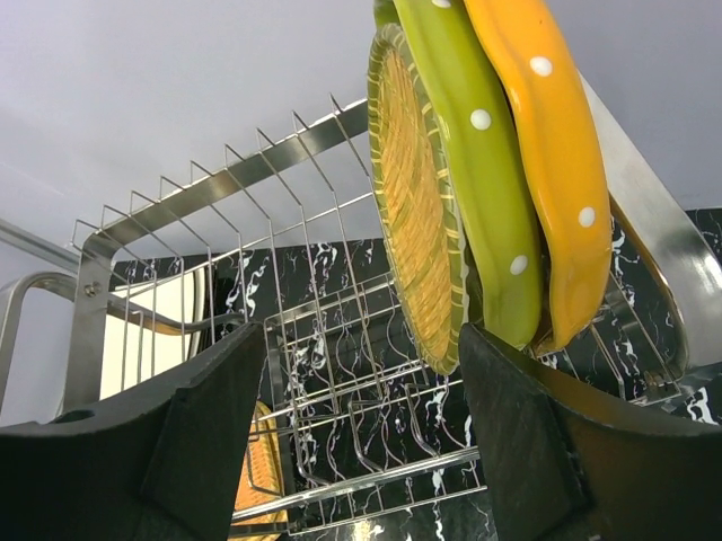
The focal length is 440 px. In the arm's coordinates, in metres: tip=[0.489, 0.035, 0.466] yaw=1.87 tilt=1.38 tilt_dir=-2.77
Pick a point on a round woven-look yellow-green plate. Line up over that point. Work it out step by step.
Round woven-look yellow-green plate: pixel (445, 147)
Spot straight below the gripper: (500, 460)
Error right in the image ≈ 0.039 m, after correcting for the viewing angle (in raw pixels, the point is left of the landing spot)
Error up in the image ≈ 0.045 m
Image right, in the arm's axes = (cos(yaw), sin(yaw)) = (cos(1.87), sin(1.87)) = (-0.295, 0.956)
Image up, in the arm's axes = (-sin(yaw), cos(yaw)) = (-0.956, -0.295)
Move = error right × image right + error up × image up = 0.039 × (-0.295, 0.956) + 0.045 × (-0.956, -0.295) = (-0.055, 0.024) m
Target = tip + move = (0.489, 0.035) + (-0.055, 0.024) = (0.434, 0.059) m
Distance to move = √((-0.055)² + 0.024²) = 0.060 m
Lined up to begin with (within 0.02 m)? 0.060 ≥ 0.02, so no
